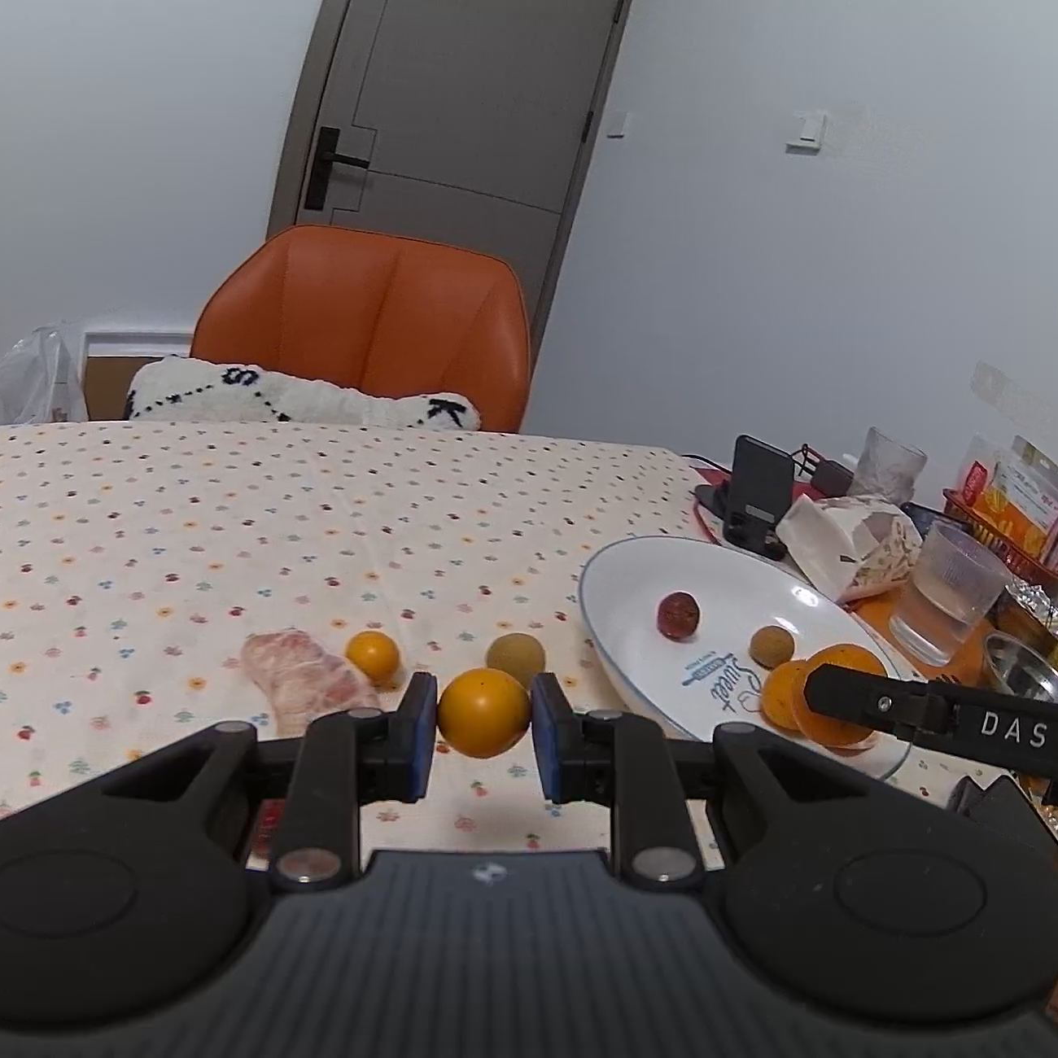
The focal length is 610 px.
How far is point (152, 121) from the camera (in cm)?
109.3
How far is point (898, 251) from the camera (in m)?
0.77
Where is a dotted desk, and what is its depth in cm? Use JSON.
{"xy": [168, 530], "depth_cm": 32.6}
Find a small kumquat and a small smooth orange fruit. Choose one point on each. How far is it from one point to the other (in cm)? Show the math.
Small kumquat: at (372, 656), depth ≈ 25.6 cm
Small smooth orange fruit: at (483, 713), depth ≈ 13.6 cm
Difference in the image plane ≈ 5.0 cm
Depth difference = 25.6 - 13.6 = 12.0 cm
Straight-line distance = √(difference in the image plane² + depth difference²) = √(5.0² + 12.0²) = 13.0 cm
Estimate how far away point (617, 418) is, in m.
1.53
